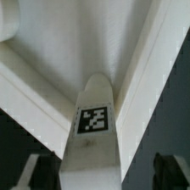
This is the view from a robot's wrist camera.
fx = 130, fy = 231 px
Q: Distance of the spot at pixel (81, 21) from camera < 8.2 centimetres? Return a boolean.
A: false
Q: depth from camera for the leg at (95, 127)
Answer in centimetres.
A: 8.7 centimetres or so.
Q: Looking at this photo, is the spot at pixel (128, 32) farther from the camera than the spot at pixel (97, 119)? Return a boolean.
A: true
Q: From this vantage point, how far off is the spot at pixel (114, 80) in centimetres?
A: That's 15.1 centimetres.
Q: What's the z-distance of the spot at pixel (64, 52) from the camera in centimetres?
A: 14.9 centimetres from the camera.
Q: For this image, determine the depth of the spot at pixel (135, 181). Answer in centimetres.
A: Looks like 17.9 centimetres.
